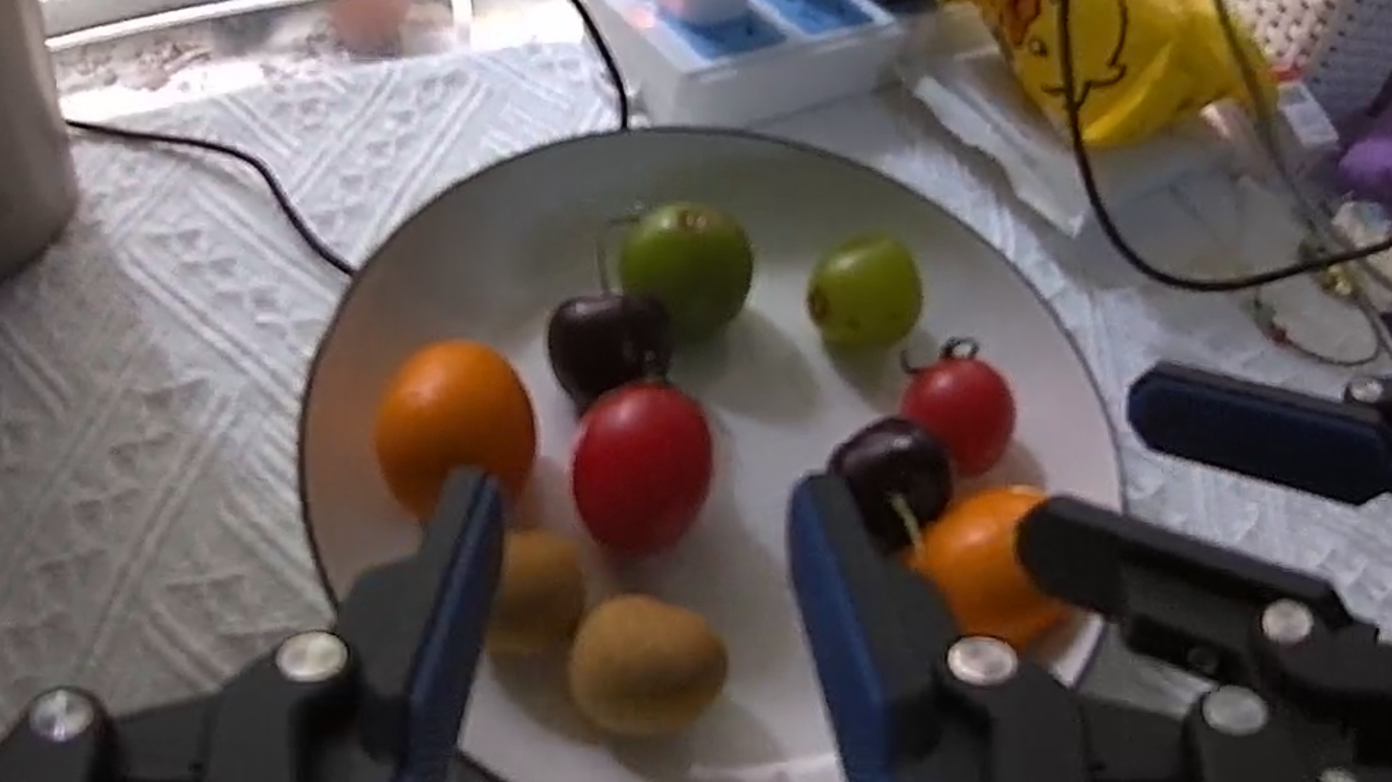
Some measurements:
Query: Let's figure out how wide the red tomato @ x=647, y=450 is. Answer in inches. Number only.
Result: 1.0
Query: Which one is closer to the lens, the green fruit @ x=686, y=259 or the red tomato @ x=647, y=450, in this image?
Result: red tomato
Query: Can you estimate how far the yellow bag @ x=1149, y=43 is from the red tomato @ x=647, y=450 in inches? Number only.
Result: 8.7
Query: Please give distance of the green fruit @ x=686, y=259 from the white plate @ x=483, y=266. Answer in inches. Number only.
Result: 1.9
